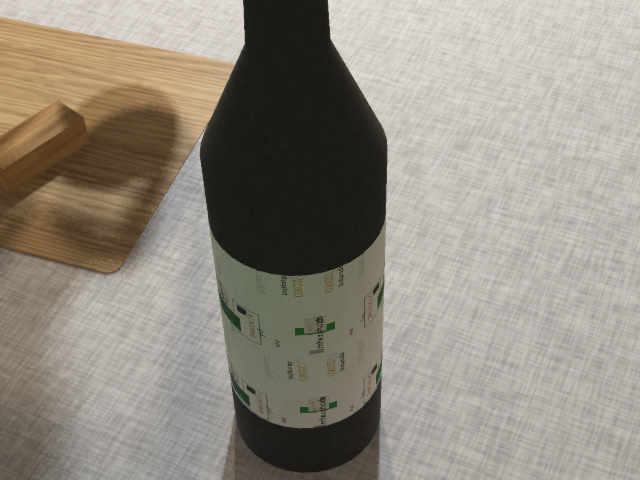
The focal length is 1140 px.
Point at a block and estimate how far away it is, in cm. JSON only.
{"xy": [39, 144], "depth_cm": 70.8}
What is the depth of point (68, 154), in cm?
73.1
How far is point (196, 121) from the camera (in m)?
0.752
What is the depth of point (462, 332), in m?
0.627
